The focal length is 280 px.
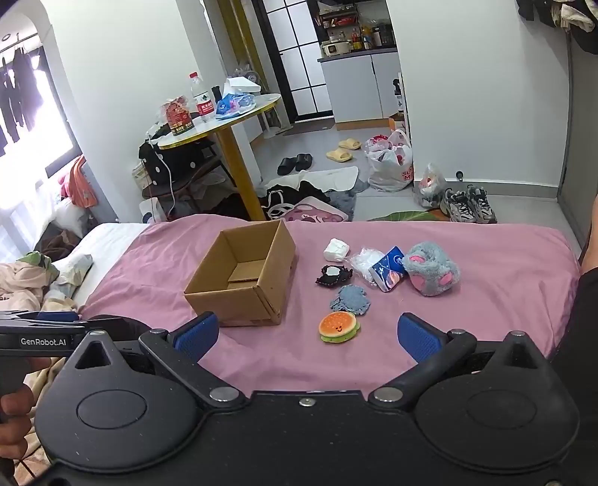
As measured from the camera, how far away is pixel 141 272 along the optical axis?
0.723 m

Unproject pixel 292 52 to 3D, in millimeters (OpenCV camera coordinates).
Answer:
(-175, -2215, 2598)

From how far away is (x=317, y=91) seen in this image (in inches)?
112.54

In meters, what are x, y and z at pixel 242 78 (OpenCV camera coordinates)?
(-0.241, -0.623, 0.872)

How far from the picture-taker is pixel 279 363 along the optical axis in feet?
1.271

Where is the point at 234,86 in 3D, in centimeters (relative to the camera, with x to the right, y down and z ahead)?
(-26.0, -57.8, 85.6)

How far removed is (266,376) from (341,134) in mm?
2520

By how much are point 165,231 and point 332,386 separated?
75.5cm

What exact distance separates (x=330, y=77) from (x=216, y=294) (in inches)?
98.49

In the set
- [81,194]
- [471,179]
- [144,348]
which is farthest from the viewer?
[81,194]

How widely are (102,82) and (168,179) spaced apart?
2.625ft

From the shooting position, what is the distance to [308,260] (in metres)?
0.587

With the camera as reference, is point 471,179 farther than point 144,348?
Yes

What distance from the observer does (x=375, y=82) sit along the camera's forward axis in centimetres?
215.1

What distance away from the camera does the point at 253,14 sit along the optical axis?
234.0cm

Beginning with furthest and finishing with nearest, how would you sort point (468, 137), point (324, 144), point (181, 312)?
1. point (324, 144)
2. point (468, 137)
3. point (181, 312)

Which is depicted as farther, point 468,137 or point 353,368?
point 468,137

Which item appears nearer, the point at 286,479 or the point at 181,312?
the point at 286,479

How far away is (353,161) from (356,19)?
162.9cm

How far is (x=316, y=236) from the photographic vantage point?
2.102ft

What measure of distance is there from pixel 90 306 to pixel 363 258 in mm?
796

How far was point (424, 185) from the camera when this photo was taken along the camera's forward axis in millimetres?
1311

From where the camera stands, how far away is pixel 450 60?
979mm
